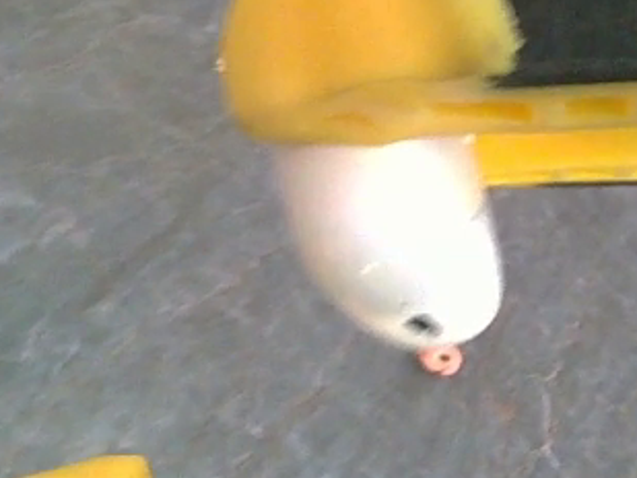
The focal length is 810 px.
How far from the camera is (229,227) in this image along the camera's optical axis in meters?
0.35

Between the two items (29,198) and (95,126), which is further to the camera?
(95,126)

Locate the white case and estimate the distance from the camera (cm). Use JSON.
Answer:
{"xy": [386, 235], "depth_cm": 9.6}

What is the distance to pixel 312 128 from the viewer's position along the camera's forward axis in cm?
8.9

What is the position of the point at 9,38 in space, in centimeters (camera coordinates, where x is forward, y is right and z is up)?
(35.1, -13.0, 8.5)

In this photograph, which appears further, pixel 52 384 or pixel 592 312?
pixel 592 312

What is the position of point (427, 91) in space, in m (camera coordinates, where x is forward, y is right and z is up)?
(0.078, 0.011, 0.014)

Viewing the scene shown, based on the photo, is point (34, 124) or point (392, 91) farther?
point (34, 124)

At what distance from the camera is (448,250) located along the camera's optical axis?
0.10 meters

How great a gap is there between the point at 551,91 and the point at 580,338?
1.248ft

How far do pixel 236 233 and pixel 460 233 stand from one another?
26.0 centimetres

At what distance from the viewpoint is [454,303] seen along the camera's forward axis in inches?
3.95

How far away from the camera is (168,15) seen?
40.6 centimetres

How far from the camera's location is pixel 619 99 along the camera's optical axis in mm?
78

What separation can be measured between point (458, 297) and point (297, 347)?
0.24m

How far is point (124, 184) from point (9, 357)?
88 millimetres

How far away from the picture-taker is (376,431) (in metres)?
0.33

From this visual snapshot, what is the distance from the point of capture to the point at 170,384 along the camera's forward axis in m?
0.30
